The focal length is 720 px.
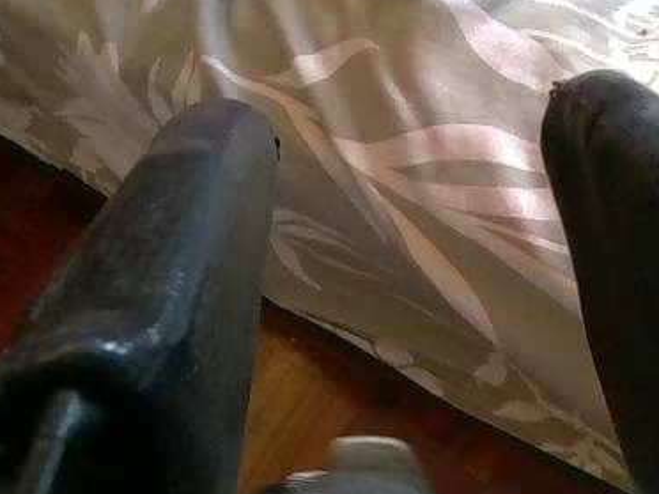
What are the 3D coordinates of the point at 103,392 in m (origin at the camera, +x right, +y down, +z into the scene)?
(-0.020, 0.013, 0.065)

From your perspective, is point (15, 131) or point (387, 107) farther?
point (15, 131)

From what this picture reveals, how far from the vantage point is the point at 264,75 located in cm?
30.4

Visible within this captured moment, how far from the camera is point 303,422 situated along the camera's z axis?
0.66 meters

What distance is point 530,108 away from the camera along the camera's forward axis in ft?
0.87

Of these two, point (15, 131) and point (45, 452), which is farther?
point (15, 131)

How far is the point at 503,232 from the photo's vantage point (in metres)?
0.27

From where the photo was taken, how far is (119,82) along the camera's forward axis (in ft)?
1.11

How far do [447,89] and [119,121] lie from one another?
17.4 centimetres

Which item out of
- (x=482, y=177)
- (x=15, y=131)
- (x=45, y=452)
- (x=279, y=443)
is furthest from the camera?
(x=279, y=443)

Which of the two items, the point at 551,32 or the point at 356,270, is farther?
the point at 356,270

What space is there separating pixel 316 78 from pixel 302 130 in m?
0.02

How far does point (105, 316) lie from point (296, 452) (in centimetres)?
61.4

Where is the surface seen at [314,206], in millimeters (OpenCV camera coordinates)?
(-7, -19, 333)

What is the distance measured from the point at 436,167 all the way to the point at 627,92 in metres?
0.20

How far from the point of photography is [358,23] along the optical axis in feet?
0.94

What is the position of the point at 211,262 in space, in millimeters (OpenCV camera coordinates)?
(-11, 1, 67)

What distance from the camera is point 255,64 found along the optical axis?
1.002ft

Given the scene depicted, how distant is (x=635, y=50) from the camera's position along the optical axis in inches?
10.29

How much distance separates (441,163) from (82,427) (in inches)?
8.93

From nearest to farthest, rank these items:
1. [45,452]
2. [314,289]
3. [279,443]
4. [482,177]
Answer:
[45,452] → [482,177] → [314,289] → [279,443]

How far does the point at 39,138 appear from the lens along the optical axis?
1.755ft
